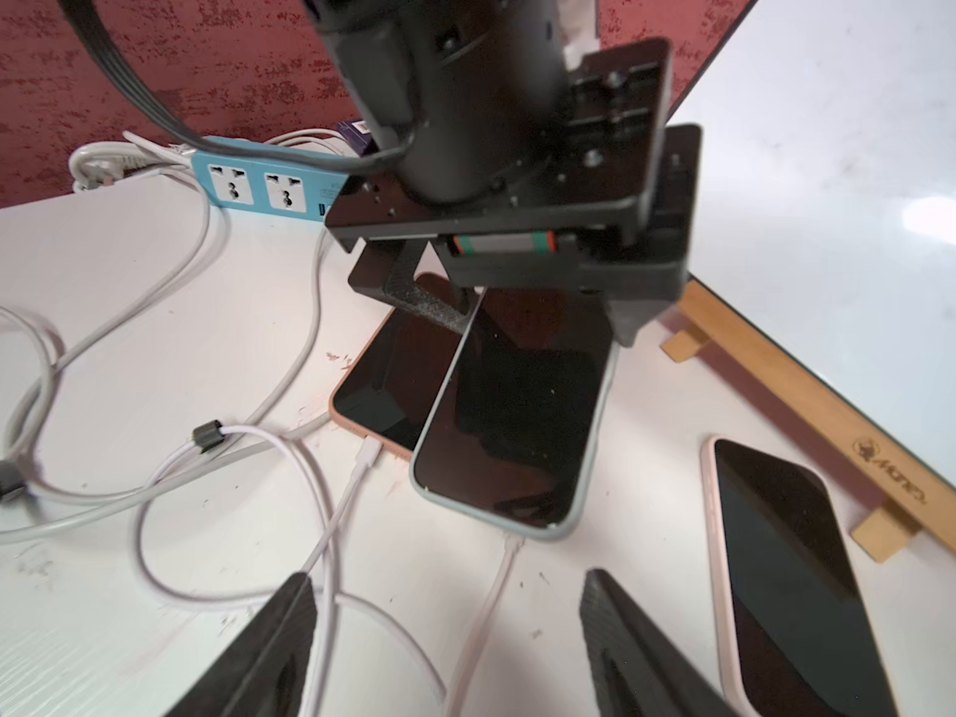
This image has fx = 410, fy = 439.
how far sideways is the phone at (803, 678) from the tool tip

Right 6.6 in.

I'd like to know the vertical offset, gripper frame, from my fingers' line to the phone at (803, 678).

Down 4.7 in.

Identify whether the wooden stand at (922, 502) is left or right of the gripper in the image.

Right.

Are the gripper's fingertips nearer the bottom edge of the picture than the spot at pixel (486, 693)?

No.

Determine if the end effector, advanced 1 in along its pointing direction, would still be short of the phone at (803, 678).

Yes.

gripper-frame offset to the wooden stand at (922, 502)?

Right 9.5 in, then down 2.5 in, then forward 3.8 in.

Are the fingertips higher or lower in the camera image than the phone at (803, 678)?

Higher.

